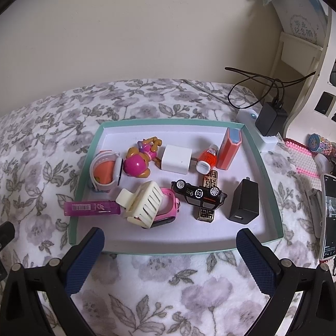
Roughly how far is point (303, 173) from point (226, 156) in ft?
0.815

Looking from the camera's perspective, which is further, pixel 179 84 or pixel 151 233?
pixel 179 84

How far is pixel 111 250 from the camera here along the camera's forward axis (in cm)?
18.3

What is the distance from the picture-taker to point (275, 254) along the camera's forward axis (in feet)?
0.575

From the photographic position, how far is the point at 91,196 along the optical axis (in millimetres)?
227

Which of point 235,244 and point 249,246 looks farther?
point 235,244

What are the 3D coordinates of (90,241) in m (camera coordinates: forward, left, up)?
(0.079, 0.047, -0.043)

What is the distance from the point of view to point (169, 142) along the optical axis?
0.974 ft

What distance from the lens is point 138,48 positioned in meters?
0.407

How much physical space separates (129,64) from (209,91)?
0.287m

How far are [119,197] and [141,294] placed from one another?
0.430ft

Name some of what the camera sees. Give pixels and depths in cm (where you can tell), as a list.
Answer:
- plugged-in charger (269, 119): 25.3 cm
- soft floral-printed blanket (166, 289): 15.5 cm
- phone (331, 217)
- plain cream wall (139, 38)

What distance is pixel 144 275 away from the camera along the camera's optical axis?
16.6 cm

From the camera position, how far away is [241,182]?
0.685ft

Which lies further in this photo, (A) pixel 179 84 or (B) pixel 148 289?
(A) pixel 179 84

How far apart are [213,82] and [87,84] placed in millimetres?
456

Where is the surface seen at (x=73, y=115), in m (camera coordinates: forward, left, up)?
(0.367, 0.259, 0.151)

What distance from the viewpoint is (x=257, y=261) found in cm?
6.8
